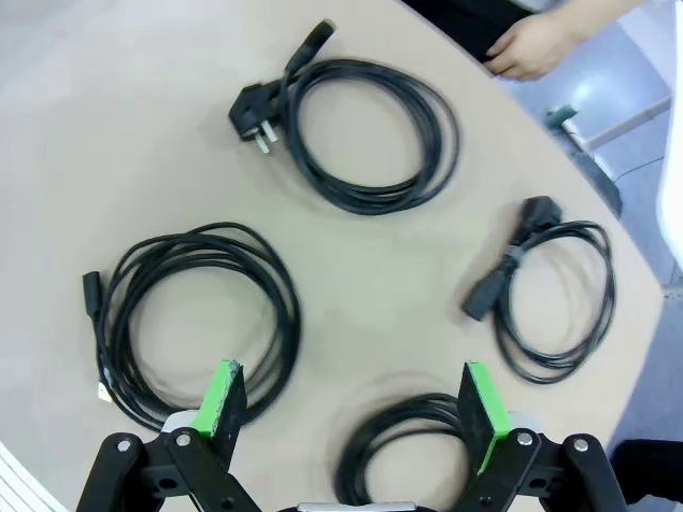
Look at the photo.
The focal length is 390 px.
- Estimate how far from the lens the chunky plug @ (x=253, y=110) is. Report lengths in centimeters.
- 28.6 cm.
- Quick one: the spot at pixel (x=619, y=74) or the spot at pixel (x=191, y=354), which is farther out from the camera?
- The spot at pixel (x=619, y=74).
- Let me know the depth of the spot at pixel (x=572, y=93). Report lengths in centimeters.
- 159.5 cm.
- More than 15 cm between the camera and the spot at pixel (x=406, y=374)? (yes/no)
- Yes.
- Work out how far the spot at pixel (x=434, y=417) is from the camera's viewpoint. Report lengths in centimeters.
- 29.4 cm.
